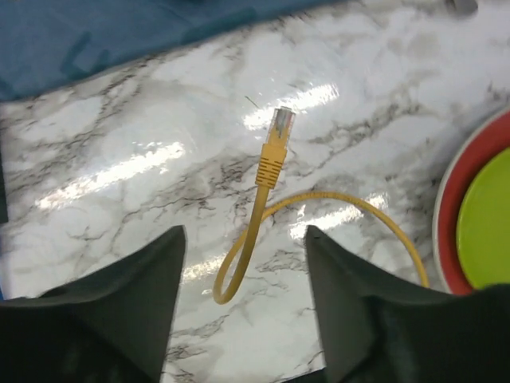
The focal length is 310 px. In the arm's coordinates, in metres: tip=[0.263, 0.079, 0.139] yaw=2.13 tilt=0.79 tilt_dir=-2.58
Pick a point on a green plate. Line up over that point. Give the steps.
Green plate: at (482, 223)
Going straight down, the gripper lands at: (250, 204)
Error right in the image ≈ 0.195 m
Error up in the image ≈ -0.017 m
Image right, in the arm's axes = (cos(yaw), sin(yaw)) = (cos(2.13), sin(2.13)) = (-0.531, 0.848)
Image up, in the arm's axes = (-sin(yaw), cos(yaw)) = (-0.848, -0.531)
Move = error right · image right + error up · image up = 0.195 · (-0.531, 0.848) + (-0.017) · (-0.848, -0.531) = (-0.089, 0.174) m
New position = tip + move = (0.263, 0.079) + (-0.089, 0.174) = (0.174, 0.253) m
Distance to move = √((-0.089)² + 0.174²) = 0.195 m
Already lined up (within 0.02 m)? 0.195 ≥ 0.02, so no
